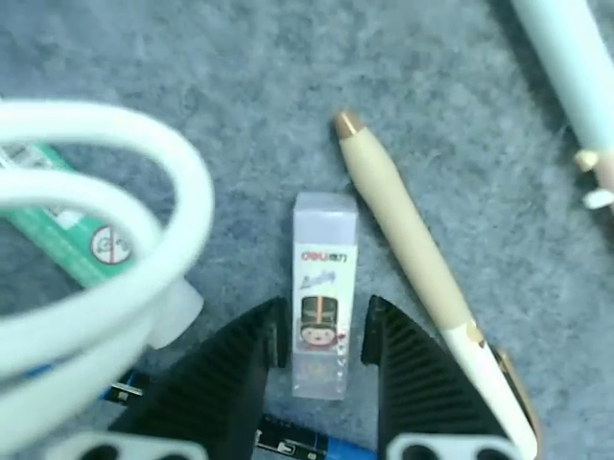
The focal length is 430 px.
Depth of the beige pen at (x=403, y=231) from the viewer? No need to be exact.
About 11 cm
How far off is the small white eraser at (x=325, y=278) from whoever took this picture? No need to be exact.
About 11 cm
